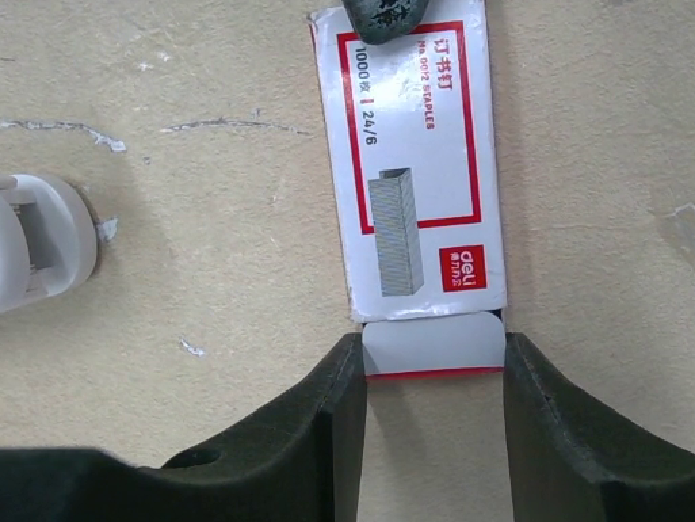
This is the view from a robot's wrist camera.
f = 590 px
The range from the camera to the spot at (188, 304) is 15.9 centimeters.
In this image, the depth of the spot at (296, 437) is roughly 8.3 centimeters.
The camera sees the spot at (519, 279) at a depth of 14.5 centimeters.
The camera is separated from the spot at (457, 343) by 13.7 centimeters.
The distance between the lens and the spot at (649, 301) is 14.1 centimeters.
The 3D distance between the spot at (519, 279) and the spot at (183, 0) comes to 10.4 centimeters.
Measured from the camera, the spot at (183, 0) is 14.7 centimeters away.
